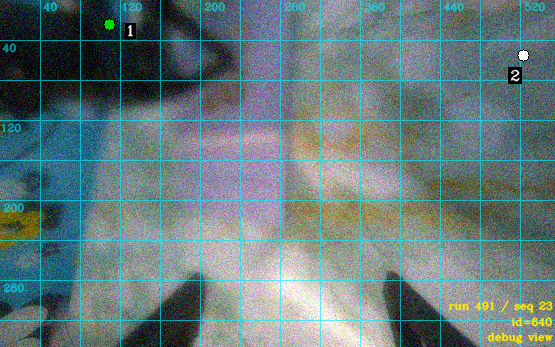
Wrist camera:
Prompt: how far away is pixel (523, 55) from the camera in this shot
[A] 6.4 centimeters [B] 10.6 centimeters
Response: B

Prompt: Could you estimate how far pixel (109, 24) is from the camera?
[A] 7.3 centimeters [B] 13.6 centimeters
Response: B

